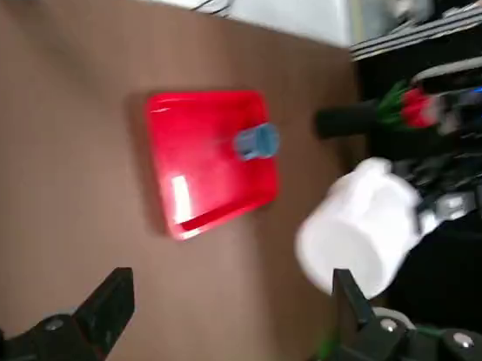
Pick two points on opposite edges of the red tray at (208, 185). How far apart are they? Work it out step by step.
True span ≈ 26.1 cm
Opposite edges: (203, 92), (224, 221)
Span in pixels = √((224 − 203)² + (221 − 92)²) = 131 px
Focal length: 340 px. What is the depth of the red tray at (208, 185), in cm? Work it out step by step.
Distance from the camera = focal length × true span ÷ span in pixels = 340 × 26.1 ÷ 131 = 67.7 cm
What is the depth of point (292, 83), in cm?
98.3
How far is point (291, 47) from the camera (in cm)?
99.0
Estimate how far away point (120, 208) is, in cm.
54.3
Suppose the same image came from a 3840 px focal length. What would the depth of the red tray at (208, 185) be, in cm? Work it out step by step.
Distance from the camera = focal length × true span ÷ span in pixels = 3840 × 26.1 ÷ 131 = 765.1 cm
